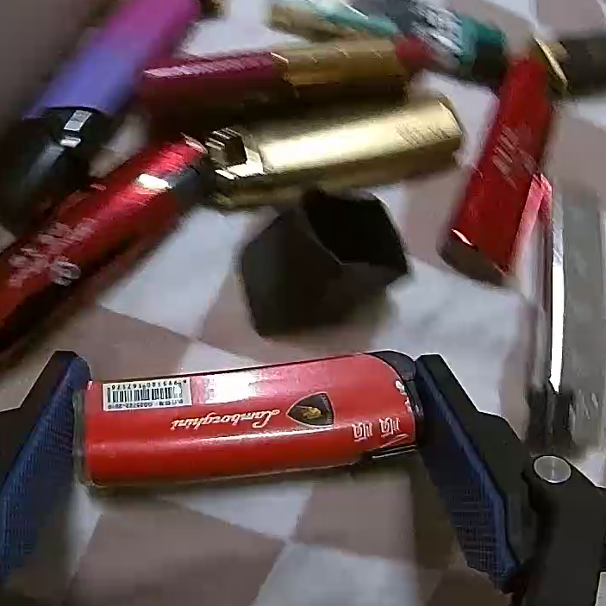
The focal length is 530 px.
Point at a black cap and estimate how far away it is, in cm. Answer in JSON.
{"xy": [321, 259], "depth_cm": 10.5}
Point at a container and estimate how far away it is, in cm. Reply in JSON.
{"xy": [37, 36], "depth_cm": 12.5}
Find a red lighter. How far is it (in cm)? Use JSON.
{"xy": [246, 429], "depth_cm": 9.8}
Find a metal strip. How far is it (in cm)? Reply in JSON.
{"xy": [575, 302], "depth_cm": 12.6}
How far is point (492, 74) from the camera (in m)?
0.159
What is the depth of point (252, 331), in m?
0.122
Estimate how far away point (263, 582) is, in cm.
9.9
